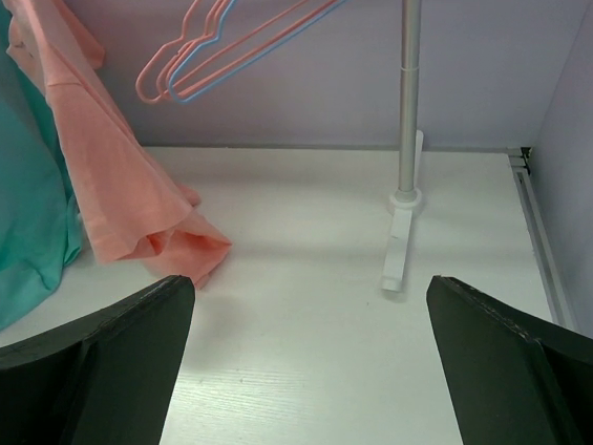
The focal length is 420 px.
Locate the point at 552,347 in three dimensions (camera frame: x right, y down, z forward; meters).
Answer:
(0.049, 0.024, 0.076)

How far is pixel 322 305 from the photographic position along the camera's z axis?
590mm

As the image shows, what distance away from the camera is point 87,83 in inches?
16.24

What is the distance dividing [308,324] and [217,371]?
13.4cm

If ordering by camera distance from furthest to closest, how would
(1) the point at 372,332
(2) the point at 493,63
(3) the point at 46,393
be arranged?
(2) the point at 493,63 > (1) the point at 372,332 > (3) the point at 46,393

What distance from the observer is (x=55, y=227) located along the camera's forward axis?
0.69 metres

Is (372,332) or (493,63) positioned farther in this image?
(493,63)

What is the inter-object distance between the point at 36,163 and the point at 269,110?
0.41 meters

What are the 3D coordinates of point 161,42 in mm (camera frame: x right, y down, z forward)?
(-244, -324, 751)

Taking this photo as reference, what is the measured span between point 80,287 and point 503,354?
697mm

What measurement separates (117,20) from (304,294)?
580 mm

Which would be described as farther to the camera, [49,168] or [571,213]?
[49,168]

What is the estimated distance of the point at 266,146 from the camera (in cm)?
86.5

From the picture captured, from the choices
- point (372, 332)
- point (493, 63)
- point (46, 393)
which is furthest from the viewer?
point (493, 63)

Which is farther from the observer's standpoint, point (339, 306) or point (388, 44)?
point (388, 44)

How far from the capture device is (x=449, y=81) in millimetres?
712

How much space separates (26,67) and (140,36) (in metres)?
0.30

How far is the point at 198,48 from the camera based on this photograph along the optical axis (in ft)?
1.33

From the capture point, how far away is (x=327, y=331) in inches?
22.20

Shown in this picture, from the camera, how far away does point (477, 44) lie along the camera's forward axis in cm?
65.8

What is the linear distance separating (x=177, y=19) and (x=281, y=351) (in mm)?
575

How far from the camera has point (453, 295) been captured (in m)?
0.12

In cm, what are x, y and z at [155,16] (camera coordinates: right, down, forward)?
(-24.2, -35.5, 71.6)
